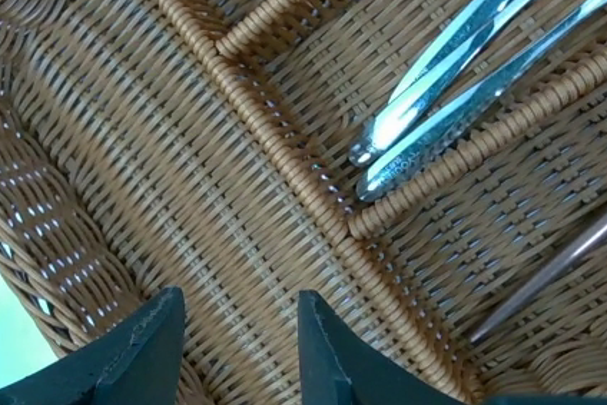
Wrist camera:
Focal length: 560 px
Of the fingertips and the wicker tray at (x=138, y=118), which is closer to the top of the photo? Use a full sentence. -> The wicker tray at (x=138, y=118) is nearer the top of the photo than the fingertips.
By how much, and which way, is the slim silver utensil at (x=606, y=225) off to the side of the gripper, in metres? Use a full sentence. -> Centering the tool tip on the slim silver utensil at (x=606, y=225) calls for a sideways translation of 0.142 m right.
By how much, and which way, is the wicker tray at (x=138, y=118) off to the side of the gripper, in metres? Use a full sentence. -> Centering the tool tip on the wicker tray at (x=138, y=118) calls for a sideways translation of 0.055 m left.
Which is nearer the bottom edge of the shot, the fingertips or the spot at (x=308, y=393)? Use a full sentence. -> The spot at (x=308, y=393) is nearer the bottom of the shot than the fingertips.
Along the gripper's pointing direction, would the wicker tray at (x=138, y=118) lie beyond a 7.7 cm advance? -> yes
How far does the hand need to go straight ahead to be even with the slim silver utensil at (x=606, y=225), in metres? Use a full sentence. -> The along-axis distance from the fingertips to the slim silver utensil at (x=606, y=225) works out to 0.063 m.
